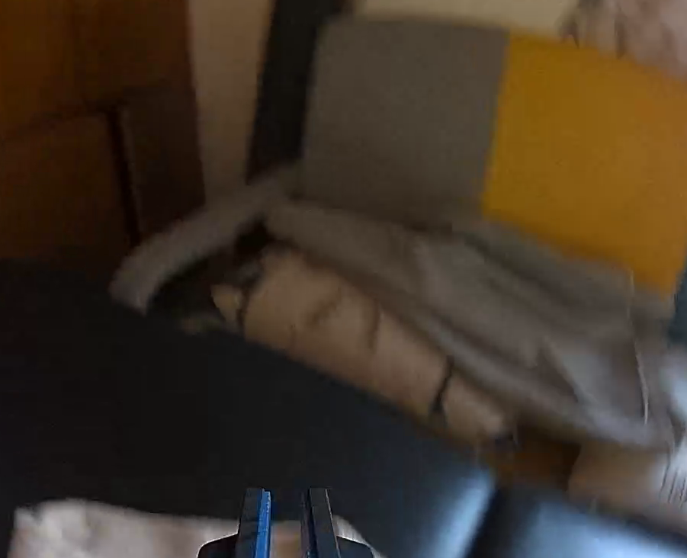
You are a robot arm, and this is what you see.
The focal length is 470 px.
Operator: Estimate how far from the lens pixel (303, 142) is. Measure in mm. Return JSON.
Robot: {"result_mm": 958}
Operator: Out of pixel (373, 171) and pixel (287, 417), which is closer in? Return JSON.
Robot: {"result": "pixel (287, 417)"}
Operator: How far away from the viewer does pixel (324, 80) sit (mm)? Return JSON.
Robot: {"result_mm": 907}
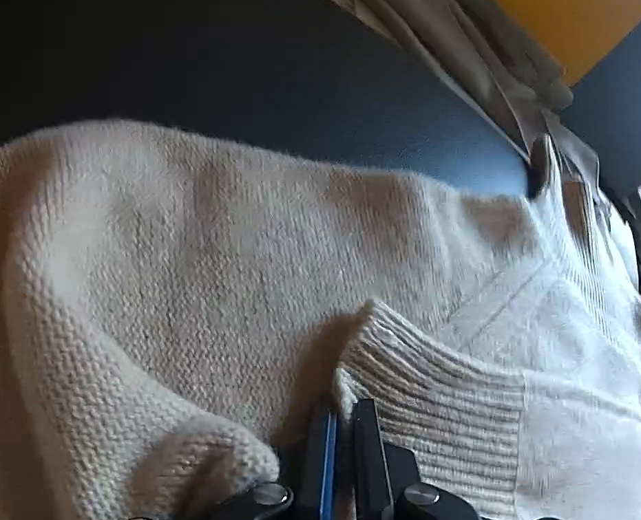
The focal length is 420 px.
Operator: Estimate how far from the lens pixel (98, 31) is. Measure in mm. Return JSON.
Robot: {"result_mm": 147}
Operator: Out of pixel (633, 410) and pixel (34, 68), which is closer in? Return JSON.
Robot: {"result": "pixel (34, 68)"}
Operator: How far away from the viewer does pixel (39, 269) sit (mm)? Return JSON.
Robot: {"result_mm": 87}
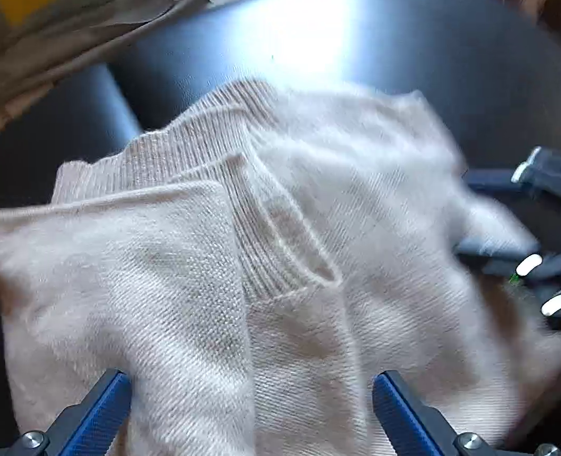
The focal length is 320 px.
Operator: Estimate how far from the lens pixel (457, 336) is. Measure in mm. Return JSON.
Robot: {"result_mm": 133}
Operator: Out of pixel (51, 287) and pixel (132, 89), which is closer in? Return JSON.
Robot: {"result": "pixel (51, 287)"}
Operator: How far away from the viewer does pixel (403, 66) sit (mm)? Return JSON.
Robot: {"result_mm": 277}
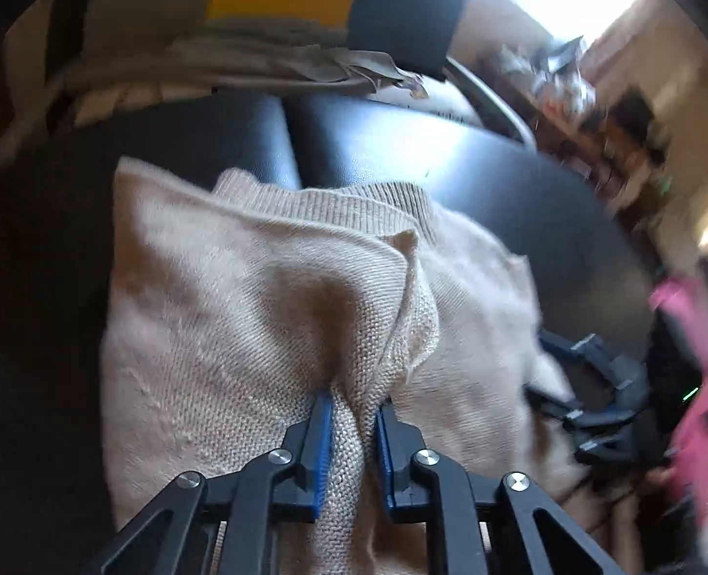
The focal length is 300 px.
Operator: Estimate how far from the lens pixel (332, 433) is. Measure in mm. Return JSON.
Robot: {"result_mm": 97}
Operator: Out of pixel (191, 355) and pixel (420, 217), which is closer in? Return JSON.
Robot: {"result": "pixel (191, 355)"}
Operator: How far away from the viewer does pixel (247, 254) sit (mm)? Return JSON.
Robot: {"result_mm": 164}
